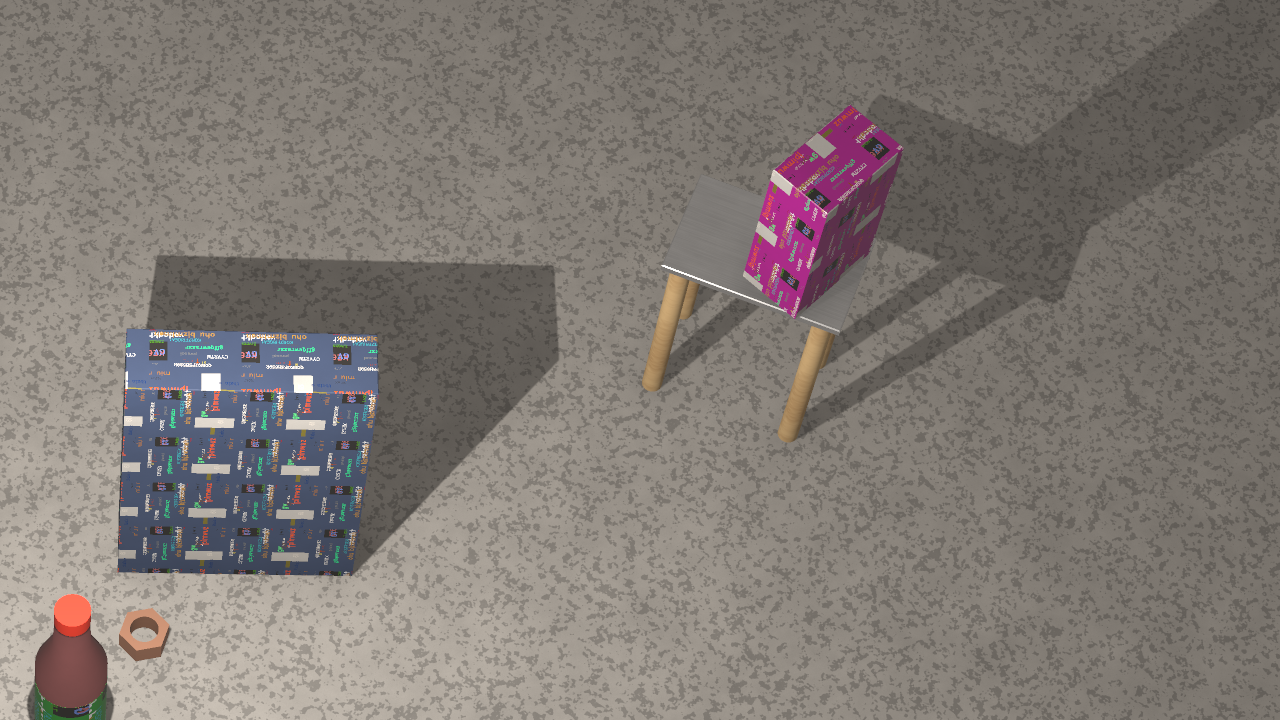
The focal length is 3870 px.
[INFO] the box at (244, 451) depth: 3.26 m.
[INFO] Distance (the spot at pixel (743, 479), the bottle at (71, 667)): 0.69 m.
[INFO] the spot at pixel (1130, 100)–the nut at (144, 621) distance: 1.15 m.
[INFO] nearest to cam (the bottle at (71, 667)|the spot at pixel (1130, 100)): The bottle at (71, 667).
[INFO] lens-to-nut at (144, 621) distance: 3.39 m.
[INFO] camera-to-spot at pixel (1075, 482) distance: 3.61 m.
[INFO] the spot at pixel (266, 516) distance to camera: 3.35 m.
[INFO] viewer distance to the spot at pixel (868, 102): 3.81 m.
